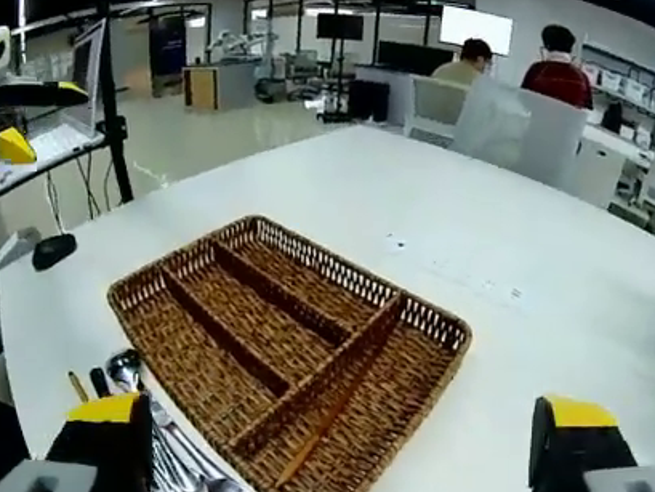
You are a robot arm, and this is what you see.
**Question:** Is it pixel (614,188) or the basket near (289,356) that's farther from the camera?
**Answer:** Pixel (614,188)

**Question:** Is it pixel (518,377) or pixel (580,42) that's farther from the camera?
**Answer:** Pixel (580,42)

**Question:** Is it pixel (266,247) or pixel (301,111) that's farther from the camera?
**Answer:** Pixel (301,111)

**Question:** Is it pixel (527,92) or pixel (202,257) that's farther from the camera?
**Answer:** Pixel (527,92)

**Question:** I'd like to know the distance between pixel (301,111) and the basket near (289,356). In mm, please.
**Answer:** About 4985 mm

